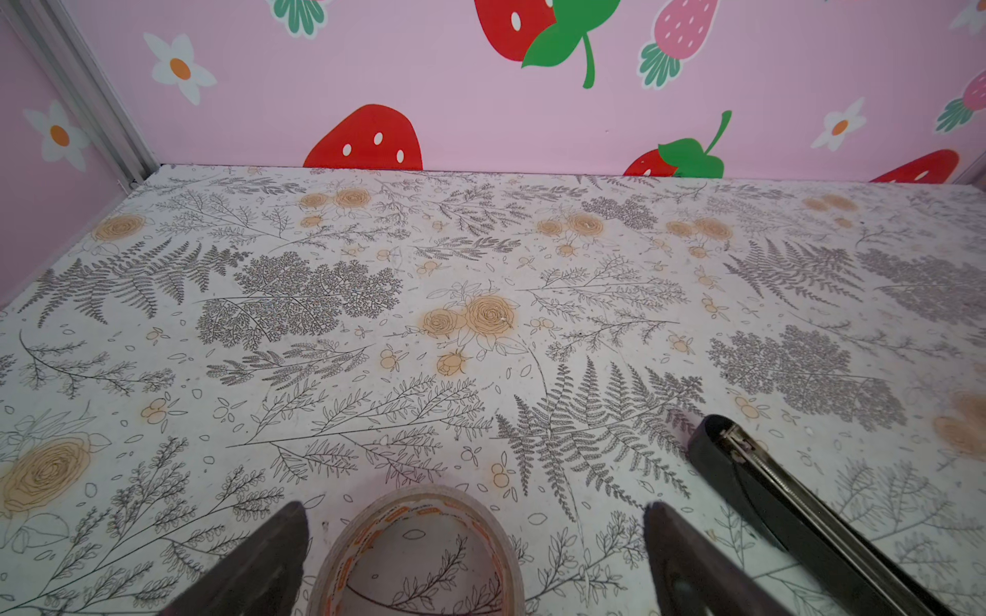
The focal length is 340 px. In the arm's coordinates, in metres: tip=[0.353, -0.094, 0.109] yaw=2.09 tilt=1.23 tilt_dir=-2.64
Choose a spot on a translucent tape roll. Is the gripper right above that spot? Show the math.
Translucent tape roll: pixel (443, 509)
Where the gripper would land: (467, 591)
Gap right in the image ≈ -0.013 m
Gap up in the image ≈ 0.032 m
Image right, in the arm's axes = (cos(yaw), sin(yaw)) = (cos(2.09), sin(2.09)) = (-0.496, 0.868)
Image up, in the arm's axes = (-sin(yaw), cos(yaw)) = (-0.868, -0.496)
Move = gap right · image right + gap up · image up = -0.013 · (-0.496, 0.868) + 0.032 · (-0.868, -0.496) = (-0.021, -0.027) m
Goal = tip + move = (0.353, -0.094) + (-0.021, -0.027) = (0.332, -0.121) m
Length of the move = √((-0.021)² + (-0.027)²) = 0.034 m
Lined up (within 0.02 m)? 0.034 ≥ 0.02, so no
